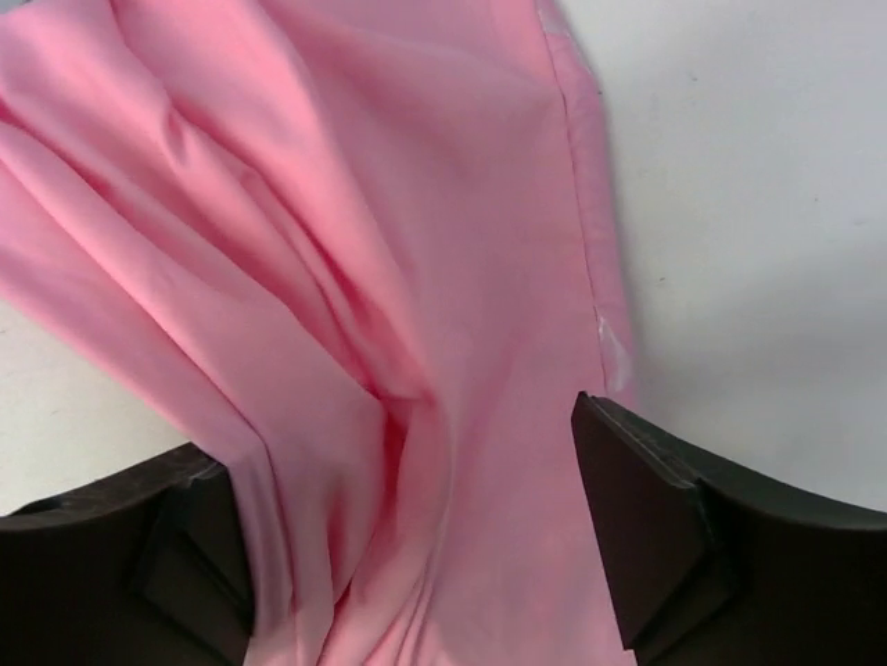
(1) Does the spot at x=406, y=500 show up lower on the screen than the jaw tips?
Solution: yes
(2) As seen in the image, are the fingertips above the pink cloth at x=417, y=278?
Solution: no
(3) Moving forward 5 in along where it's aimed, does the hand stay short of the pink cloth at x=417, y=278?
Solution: no
